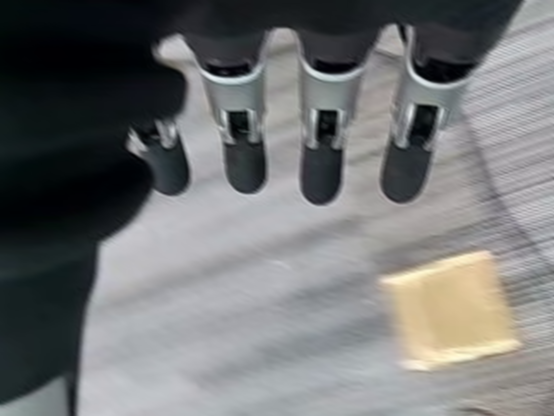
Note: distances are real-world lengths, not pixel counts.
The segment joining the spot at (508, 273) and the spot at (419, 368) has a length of 13.1 cm.
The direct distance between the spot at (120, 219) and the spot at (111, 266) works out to 68.7 cm.
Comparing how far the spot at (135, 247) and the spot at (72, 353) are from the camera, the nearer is the spot at (72, 353).
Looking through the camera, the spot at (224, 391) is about 61.5 cm away.
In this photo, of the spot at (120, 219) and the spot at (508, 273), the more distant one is the spot at (508, 273).
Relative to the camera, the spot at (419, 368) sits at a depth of 54.5 cm.
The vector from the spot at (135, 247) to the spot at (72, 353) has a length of 66.0 cm.
